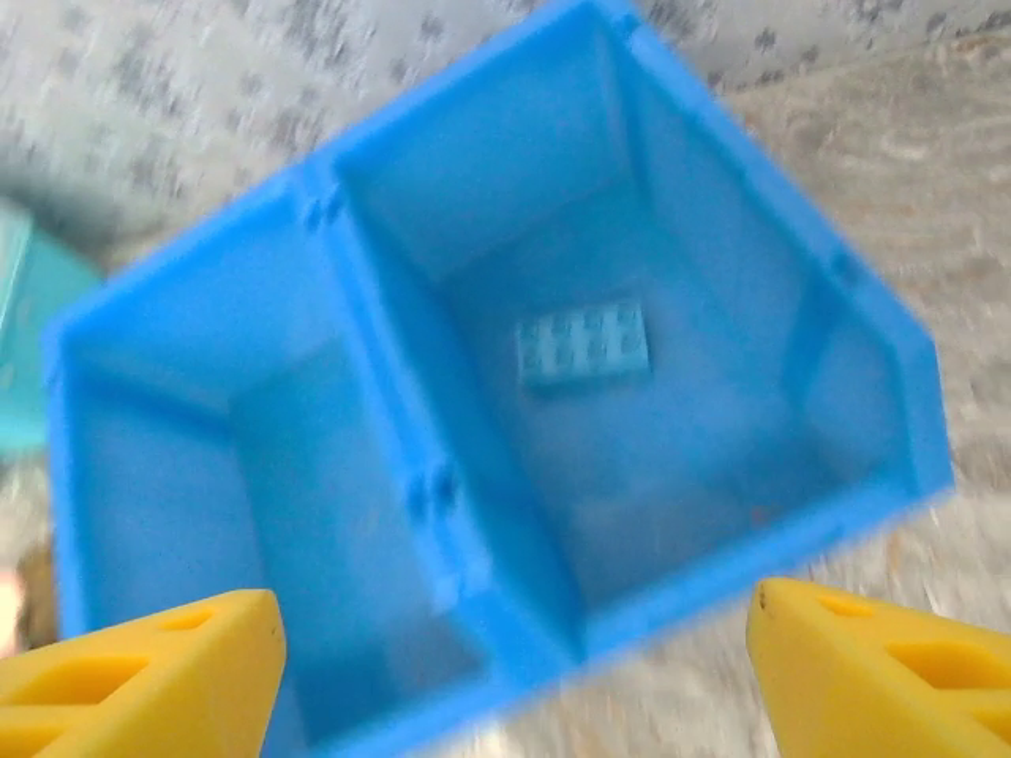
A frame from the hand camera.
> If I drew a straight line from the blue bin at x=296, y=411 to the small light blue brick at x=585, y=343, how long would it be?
17.8 centimetres.
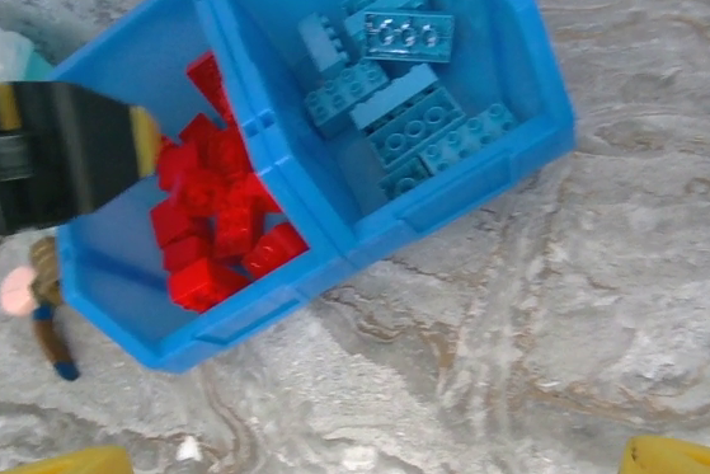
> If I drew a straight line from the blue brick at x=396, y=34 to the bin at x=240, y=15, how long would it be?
11.2 centimetres.
